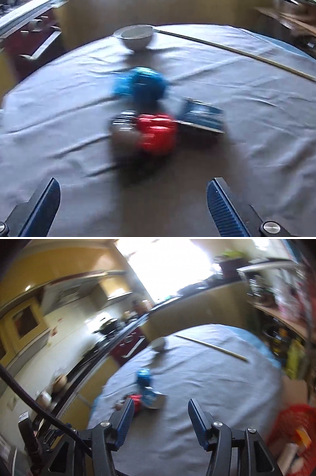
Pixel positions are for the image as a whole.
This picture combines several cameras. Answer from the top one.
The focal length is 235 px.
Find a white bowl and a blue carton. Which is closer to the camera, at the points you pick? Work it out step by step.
White bowl: pixel (135, 36), depth ≈ 67.0 cm
Blue carton: pixel (201, 117), depth ≈ 33.1 cm
Comparison: 33.1 < 67.0
Closer to the camera: blue carton
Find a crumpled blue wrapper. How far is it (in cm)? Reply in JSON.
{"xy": [141, 85], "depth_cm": 40.8}
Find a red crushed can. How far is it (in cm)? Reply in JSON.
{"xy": [156, 132], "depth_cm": 31.4}
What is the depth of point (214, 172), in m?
0.30
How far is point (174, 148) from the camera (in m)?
0.35
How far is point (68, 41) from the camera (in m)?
1.39
